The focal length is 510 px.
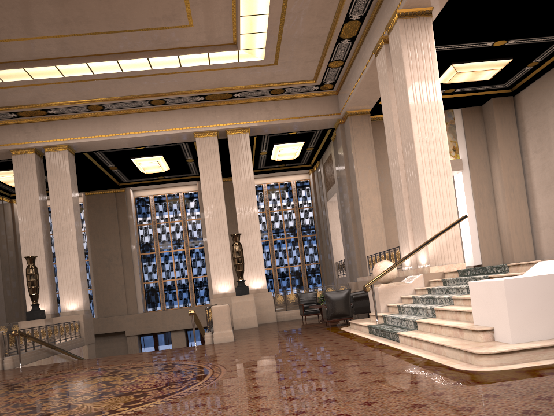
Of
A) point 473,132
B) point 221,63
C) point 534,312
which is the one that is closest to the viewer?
point 534,312

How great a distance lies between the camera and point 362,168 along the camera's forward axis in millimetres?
16342

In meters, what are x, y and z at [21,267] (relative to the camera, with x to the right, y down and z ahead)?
(-11.33, 2.64, 22.41)

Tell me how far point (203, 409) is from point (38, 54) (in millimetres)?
11567

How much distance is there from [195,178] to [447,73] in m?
12.2

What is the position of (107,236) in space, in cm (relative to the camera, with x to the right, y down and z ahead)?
(-757, 129, 2272)

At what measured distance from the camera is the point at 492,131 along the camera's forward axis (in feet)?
56.2

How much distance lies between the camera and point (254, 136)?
18.0 m

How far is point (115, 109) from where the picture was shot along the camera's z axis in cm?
1648

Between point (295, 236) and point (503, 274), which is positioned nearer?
point (503, 274)

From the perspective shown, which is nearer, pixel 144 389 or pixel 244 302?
pixel 144 389

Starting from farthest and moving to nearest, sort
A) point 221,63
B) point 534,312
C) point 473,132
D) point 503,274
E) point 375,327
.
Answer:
point 473,132 → point 221,63 → point 375,327 → point 503,274 → point 534,312

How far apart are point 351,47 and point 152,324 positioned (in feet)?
46.5

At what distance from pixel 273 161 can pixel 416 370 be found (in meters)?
17.6

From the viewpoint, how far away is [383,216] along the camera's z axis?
16874 mm

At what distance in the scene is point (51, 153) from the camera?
54.0 feet

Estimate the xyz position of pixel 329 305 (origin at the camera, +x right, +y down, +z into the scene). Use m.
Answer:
(1.20, 2.21, 11.39)

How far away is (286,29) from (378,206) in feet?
19.8

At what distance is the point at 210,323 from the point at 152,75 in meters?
7.26

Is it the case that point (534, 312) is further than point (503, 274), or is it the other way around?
point (503, 274)

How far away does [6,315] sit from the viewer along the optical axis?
20.5 metres

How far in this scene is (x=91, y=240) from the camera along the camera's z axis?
22646 mm

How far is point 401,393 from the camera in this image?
4.11 m
